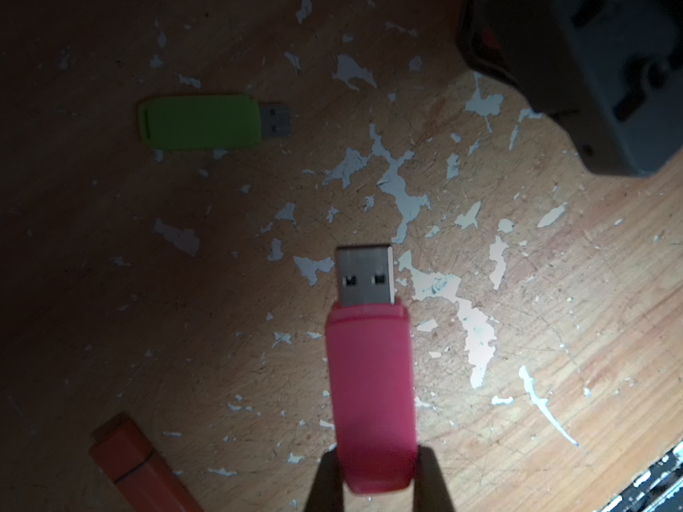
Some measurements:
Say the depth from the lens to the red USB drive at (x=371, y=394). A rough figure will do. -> 3 in
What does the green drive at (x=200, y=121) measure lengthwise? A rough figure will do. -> 2 in
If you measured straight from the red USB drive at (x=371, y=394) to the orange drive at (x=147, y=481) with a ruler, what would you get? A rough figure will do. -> 5 in
